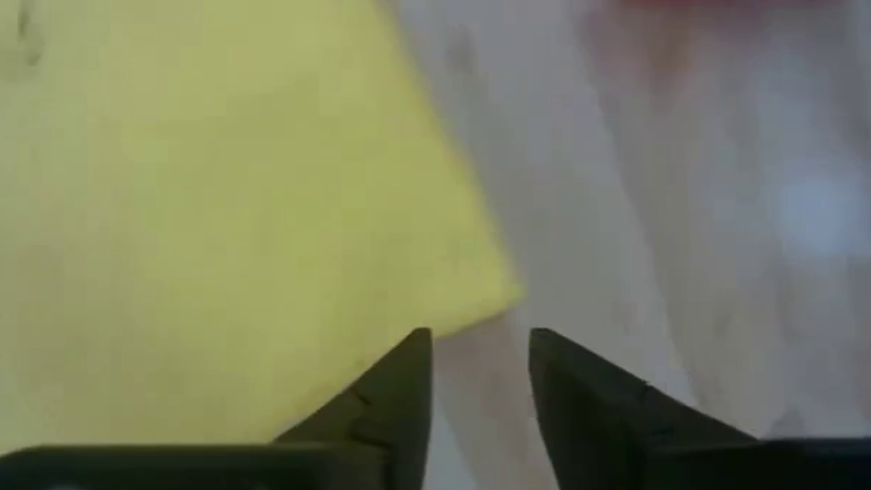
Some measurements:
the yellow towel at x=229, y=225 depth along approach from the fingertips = 4.0 cm
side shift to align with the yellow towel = left 7.3 cm
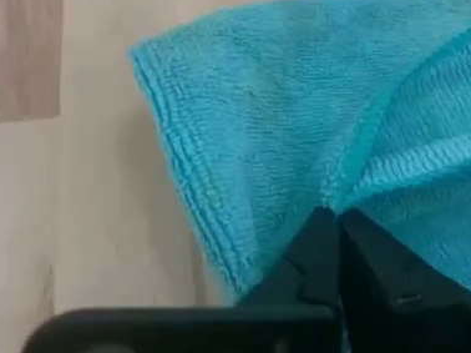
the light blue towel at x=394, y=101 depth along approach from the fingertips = 2.9 cm
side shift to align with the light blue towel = right 2.0 cm
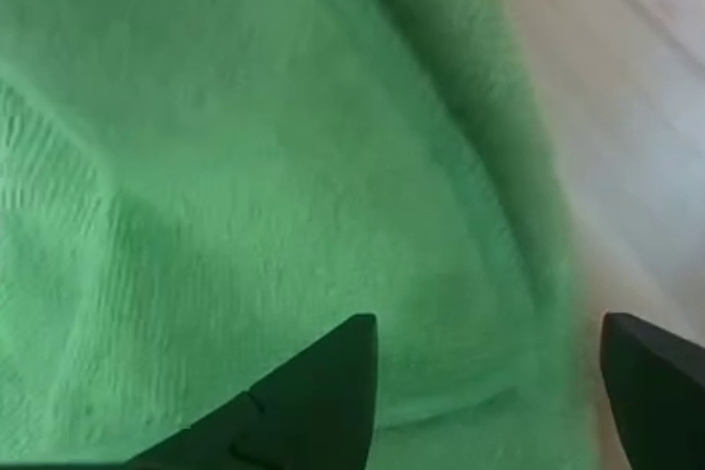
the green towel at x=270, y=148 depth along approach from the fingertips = 4.1 cm
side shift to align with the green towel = left 4.8 cm
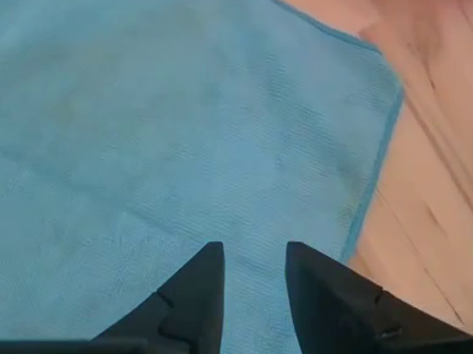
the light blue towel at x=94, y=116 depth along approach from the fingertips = 10.5 cm
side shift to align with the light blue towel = left 7.3 cm
